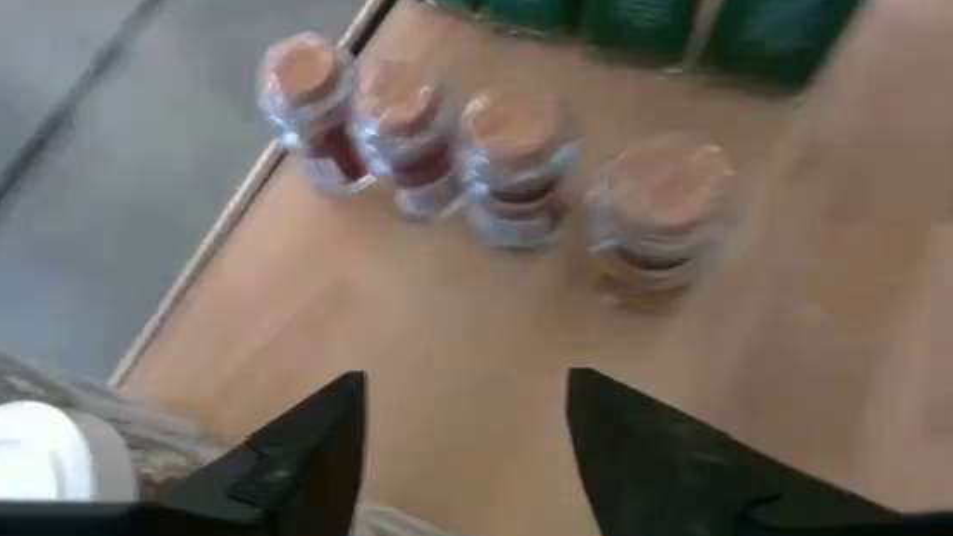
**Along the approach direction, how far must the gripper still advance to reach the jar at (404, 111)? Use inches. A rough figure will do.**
4in.

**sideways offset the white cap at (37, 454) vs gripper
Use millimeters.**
Left by 85mm.

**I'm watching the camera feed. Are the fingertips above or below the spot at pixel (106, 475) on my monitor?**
Above.

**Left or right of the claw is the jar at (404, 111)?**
Left.

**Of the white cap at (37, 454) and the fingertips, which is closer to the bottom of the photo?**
The white cap at (37, 454).

